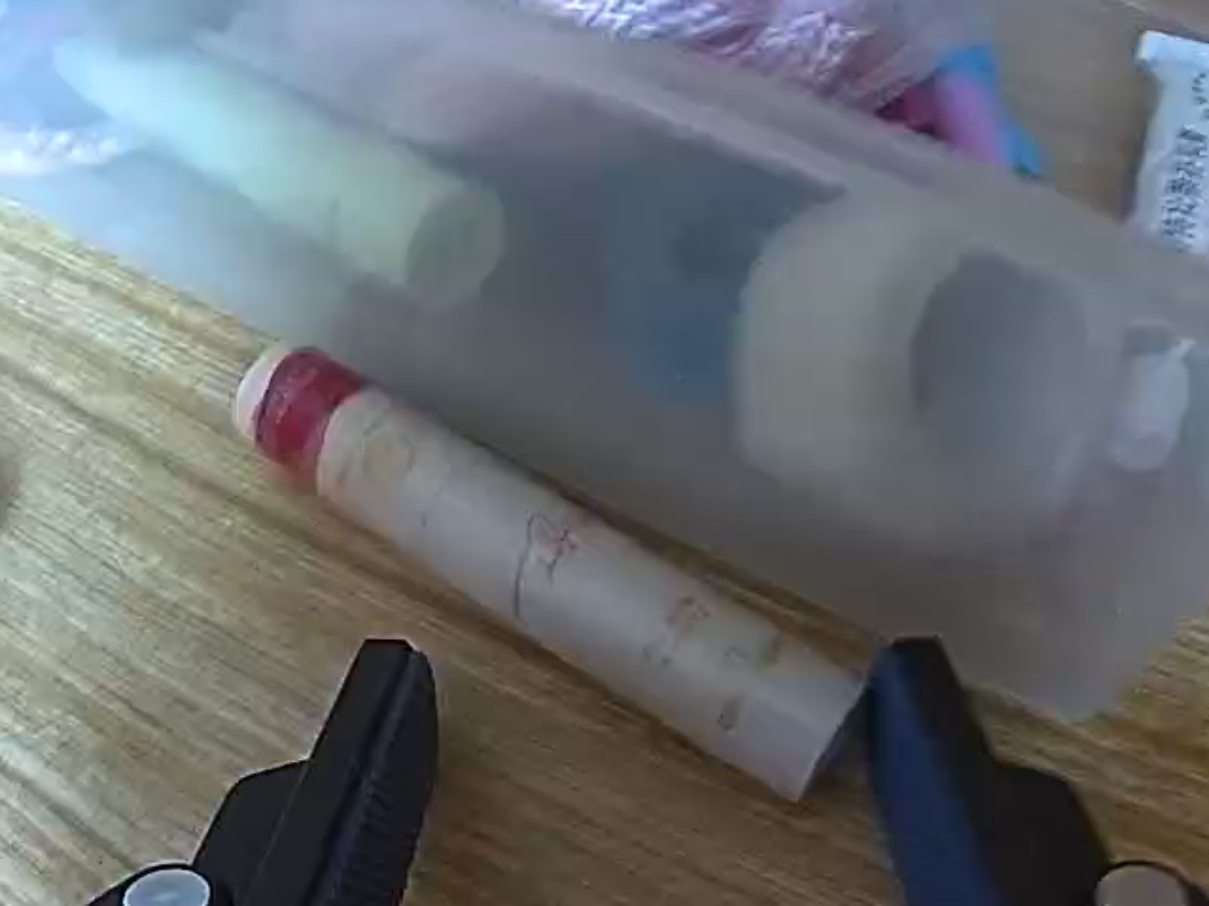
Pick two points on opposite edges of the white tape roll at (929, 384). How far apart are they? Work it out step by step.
True size ≈ 3.0 cm
Edges: (746, 286), (1081, 470)
Size in pixels = sqrt((1081 - 746)^2 + (470 - 286)^2) = 382 px
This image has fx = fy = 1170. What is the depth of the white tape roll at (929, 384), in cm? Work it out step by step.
Distance = focal length * true size / size in pixels = 1170 * 3.0 / 382 = 9.2 cm
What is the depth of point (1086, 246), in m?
0.069
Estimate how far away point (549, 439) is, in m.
0.134
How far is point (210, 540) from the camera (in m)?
0.142
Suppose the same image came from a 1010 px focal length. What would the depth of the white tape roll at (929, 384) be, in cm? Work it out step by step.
Distance = focal length * true size / size in pixels = 1010 * 3.0 / 382 = 7.9 cm
